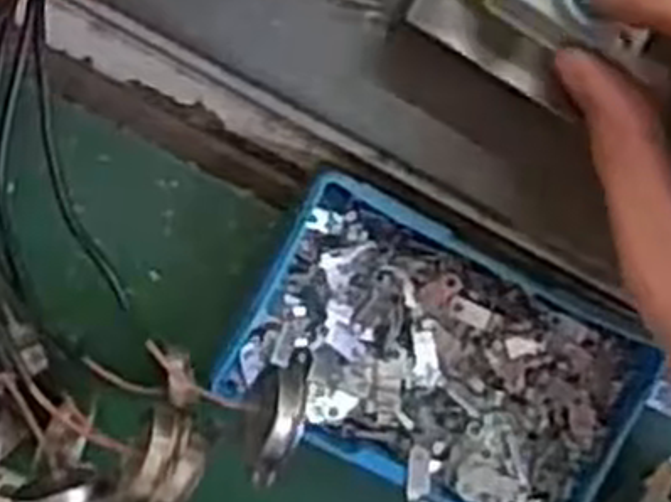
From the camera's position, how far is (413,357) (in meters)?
0.377

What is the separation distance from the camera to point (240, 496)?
38.5 cm

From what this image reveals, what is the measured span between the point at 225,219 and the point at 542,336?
0.098m

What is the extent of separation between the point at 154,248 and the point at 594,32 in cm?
14.4

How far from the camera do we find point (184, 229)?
0.378 m

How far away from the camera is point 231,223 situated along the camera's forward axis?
0.378 m

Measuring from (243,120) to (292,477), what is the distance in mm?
105

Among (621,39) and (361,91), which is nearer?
(621,39)

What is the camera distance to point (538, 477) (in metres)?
0.382

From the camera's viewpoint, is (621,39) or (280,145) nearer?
(621,39)

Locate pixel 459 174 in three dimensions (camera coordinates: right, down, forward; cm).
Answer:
(3.5, -2.2, 36.5)

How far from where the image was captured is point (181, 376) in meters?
0.352

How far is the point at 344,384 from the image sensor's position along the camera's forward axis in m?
0.375

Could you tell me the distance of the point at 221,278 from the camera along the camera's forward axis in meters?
0.380

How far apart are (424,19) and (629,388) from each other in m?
0.129

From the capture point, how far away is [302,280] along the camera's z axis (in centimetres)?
36.7

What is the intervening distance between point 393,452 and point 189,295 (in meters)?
0.074

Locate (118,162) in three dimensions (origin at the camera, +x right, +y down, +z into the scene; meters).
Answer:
(-0.062, -0.025, 0.374)

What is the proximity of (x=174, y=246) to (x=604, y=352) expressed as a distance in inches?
5.08

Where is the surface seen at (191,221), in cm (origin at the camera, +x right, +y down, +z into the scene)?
(-4.2, -0.9, 37.8)

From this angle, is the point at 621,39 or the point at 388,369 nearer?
the point at 621,39
